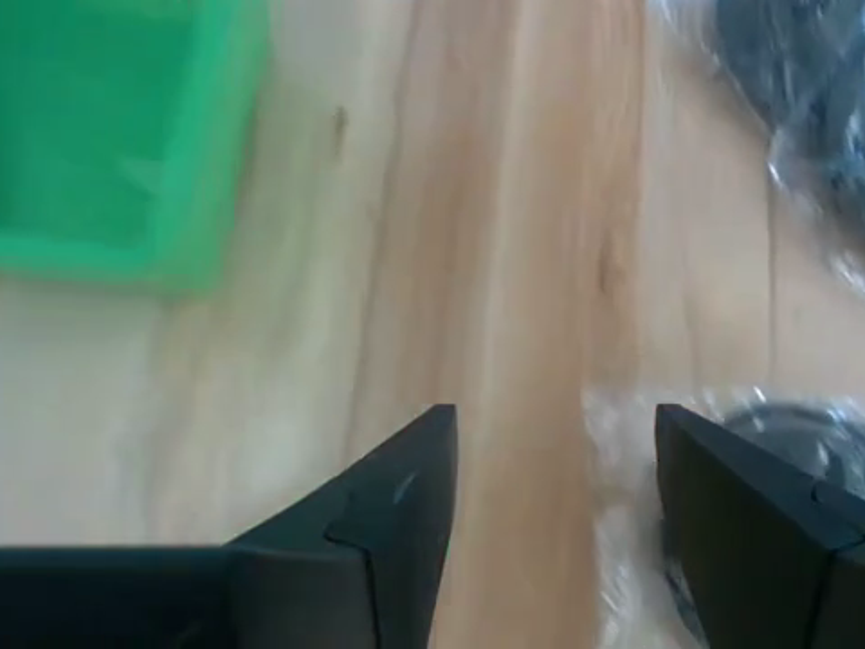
Is the tool center point of the end effector to the right of the green bin seen at 94,91?
Yes
Along the gripper's pointing axis, does a displacement of 20 cm bring the fingertips beyond the plane level with the green bin seen at 94,91?
Yes
